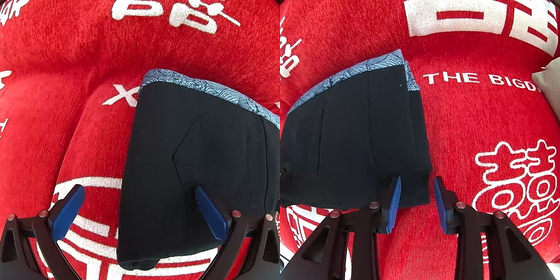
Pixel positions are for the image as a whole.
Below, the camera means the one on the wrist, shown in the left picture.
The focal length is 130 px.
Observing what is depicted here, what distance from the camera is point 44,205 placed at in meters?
0.14

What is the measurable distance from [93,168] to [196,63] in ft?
0.70

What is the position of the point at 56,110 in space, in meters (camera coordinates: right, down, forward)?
(-0.147, -0.053, 0.197)

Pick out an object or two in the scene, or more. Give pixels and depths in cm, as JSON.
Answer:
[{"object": "folded black pants", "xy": [181, 161], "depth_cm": 11.3}]

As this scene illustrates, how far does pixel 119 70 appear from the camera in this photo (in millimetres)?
210

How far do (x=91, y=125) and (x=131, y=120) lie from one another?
64 millimetres

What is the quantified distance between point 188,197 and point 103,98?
0.20 m

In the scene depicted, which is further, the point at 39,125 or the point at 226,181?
the point at 39,125

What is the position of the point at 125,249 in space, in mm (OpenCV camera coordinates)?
(-13, 94, 85)

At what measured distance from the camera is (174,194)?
0.349ft

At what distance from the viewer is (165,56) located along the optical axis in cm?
16.8

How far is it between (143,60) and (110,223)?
0.23 meters

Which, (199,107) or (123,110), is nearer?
(199,107)

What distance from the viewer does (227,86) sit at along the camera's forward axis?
0.612 feet

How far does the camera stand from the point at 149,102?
127 millimetres

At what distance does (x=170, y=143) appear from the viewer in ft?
0.38

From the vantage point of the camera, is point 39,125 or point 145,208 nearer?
point 145,208

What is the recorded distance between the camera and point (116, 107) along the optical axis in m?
0.20
